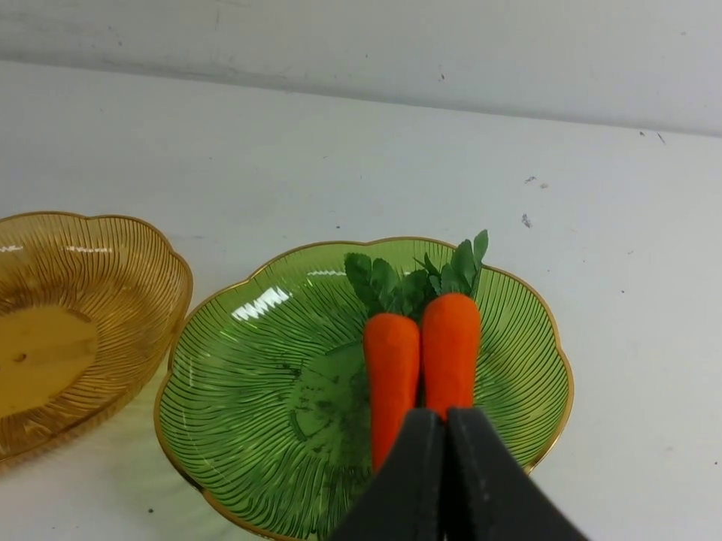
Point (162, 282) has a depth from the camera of 0.51 m.
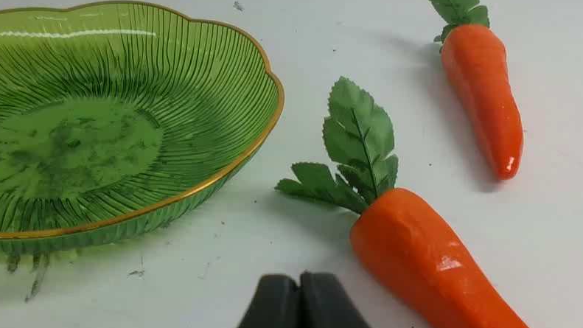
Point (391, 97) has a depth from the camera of 0.46 m.
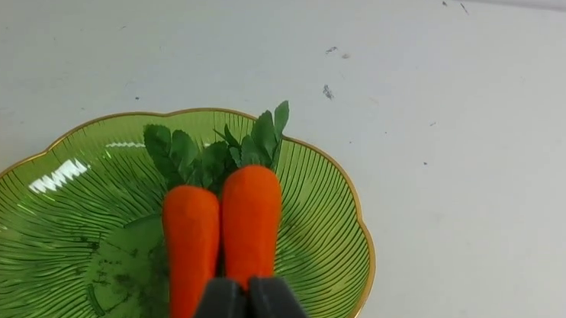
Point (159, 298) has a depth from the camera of 0.43 m.
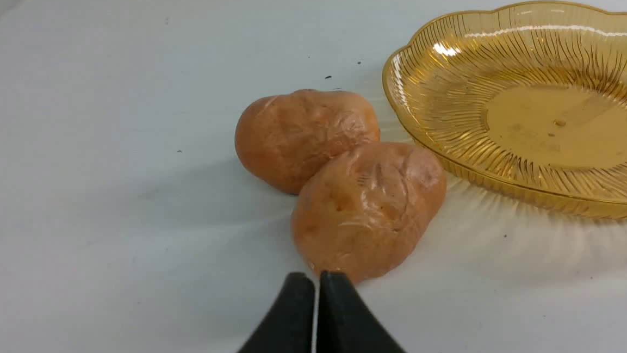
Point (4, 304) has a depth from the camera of 0.26 m.
